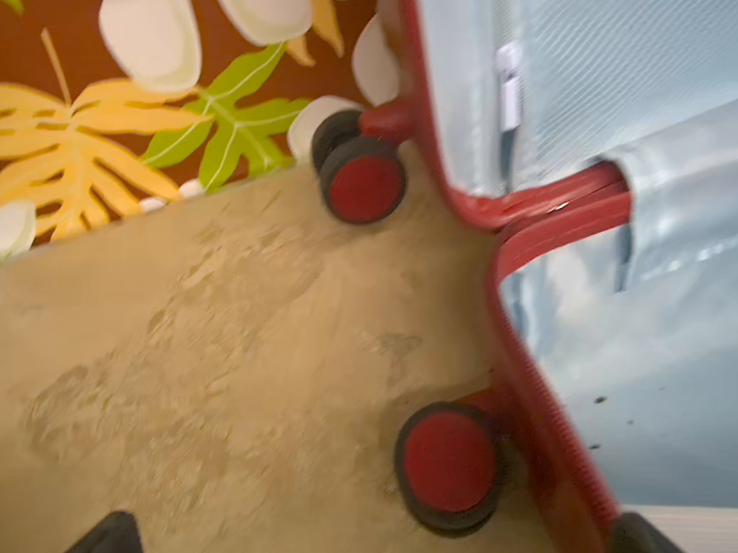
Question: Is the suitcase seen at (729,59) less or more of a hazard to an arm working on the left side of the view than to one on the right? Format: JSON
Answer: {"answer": "less"}

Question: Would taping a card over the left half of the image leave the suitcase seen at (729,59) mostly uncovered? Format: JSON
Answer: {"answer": "yes"}

